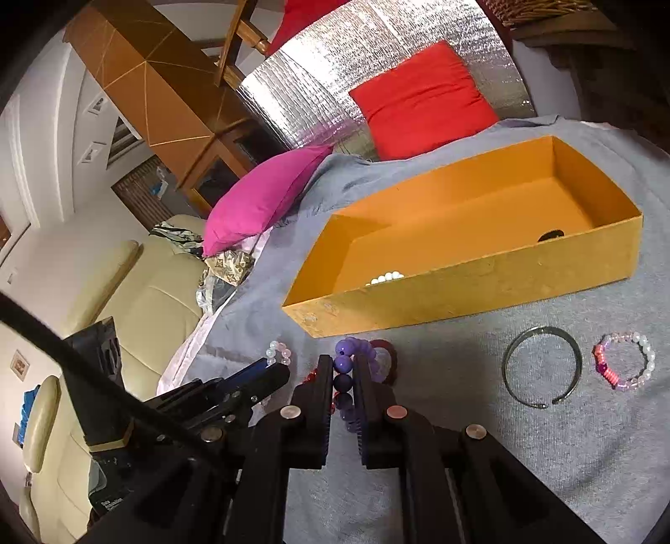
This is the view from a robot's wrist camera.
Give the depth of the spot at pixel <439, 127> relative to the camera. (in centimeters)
Looks like 56.8 centimeters.

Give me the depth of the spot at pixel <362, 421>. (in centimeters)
Its depth is about 7.7 centimeters.

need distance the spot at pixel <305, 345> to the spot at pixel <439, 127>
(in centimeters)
They're about 67.0 centimeters apart.

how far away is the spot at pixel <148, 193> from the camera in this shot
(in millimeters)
3309 millimeters, roughly.

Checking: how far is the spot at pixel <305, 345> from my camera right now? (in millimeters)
Approximately 325 millimeters.

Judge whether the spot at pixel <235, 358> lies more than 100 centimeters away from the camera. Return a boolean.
false

